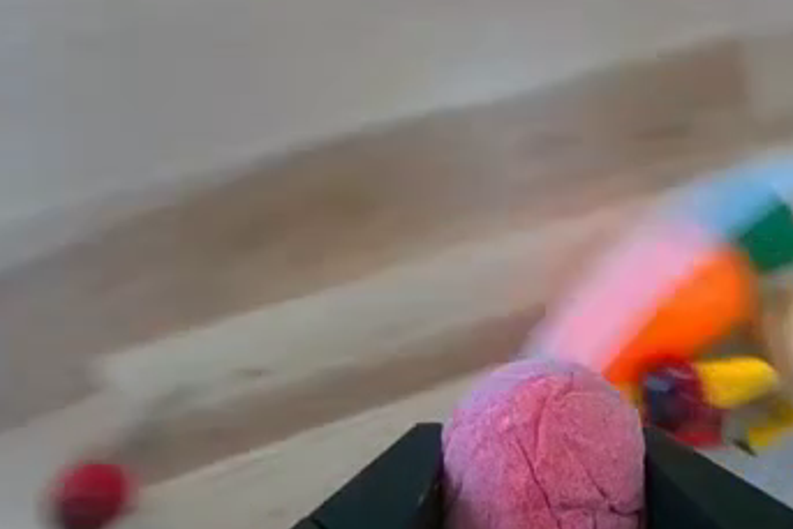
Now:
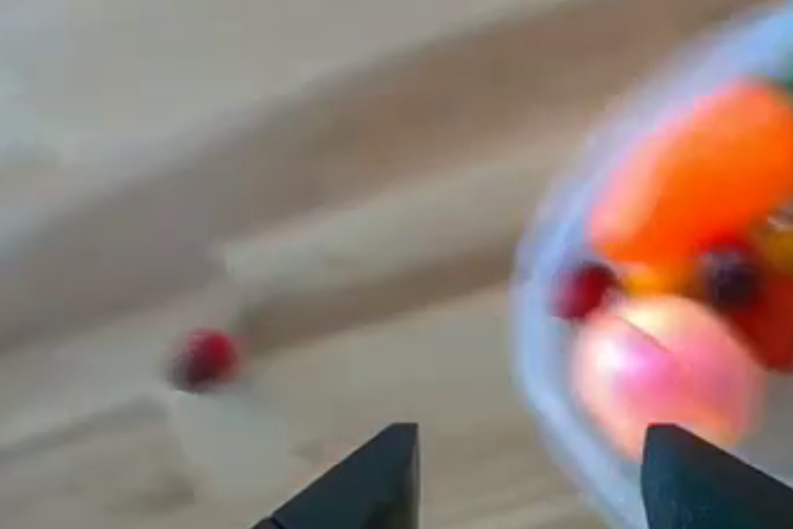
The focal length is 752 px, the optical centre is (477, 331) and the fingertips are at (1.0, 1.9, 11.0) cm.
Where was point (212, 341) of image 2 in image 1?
[102, 471]
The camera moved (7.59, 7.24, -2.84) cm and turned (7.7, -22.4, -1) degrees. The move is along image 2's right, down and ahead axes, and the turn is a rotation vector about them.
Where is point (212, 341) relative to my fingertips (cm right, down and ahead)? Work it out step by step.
Same point in image 1: (102, 471)
Lens distortion: small
Without the rotation = (102, 471) rotated by (-7.7, 22.4, 1) degrees = (414, 555)
Disparity in y = 555 - 341 = 214 px
Pixels from centre = 555 - 331 = 224 px
Depth = (focal length * move down - pixels from centre * move ahead) / disparity = (752 * 7.24 - 224 * (-2.84)) / 214 = (5444.48 - (-636.16)) / 214 = 6080.64 / 214 = 28.4 cm
Right of the camera = (x - centre x) * depth / focal length = (212 - 477) * 28.4 / 752 = -10.0 cm
Down from the camera = (y - centre y) * depth / focal length = (341 - 331) * 28.4 / 752 = 0.4 cm
Offset = (right, down, depth) - fingertips = (-10.0, 0.4, 28.4) - (1.0, 1.9, 11.0) = (-11.0, -1.5, 17.4) cm
Is that point where the fingertips would close? no
